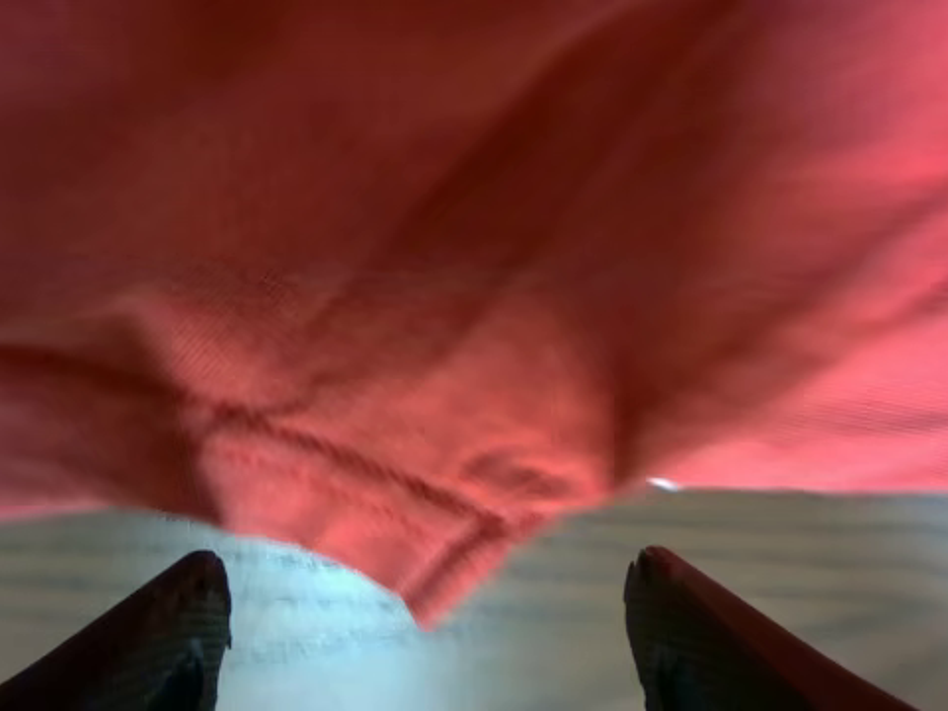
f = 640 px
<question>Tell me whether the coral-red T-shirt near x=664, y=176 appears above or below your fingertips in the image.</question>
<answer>The coral-red T-shirt near x=664, y=176 appears above the fingertips in the image.</answer>
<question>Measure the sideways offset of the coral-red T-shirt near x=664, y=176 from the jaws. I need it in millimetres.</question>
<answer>Just about 34 mm right.</answer>
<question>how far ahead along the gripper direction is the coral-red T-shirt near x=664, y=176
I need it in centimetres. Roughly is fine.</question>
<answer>2 cm along the approach axis.</answer>
